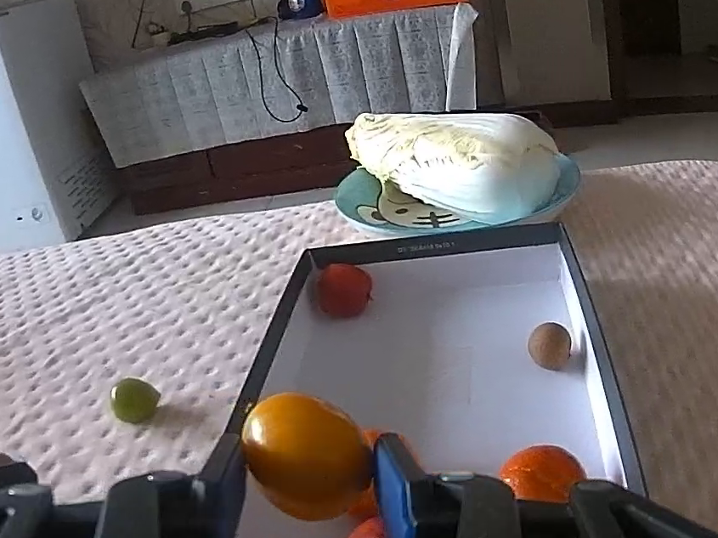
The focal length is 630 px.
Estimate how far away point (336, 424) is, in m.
0.14
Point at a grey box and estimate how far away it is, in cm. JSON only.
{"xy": [592, 325], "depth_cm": 29.1}
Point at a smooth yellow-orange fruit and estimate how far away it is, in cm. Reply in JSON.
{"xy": [307, 466], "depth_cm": 13.7}
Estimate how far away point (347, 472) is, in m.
0.14
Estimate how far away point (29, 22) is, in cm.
174.2
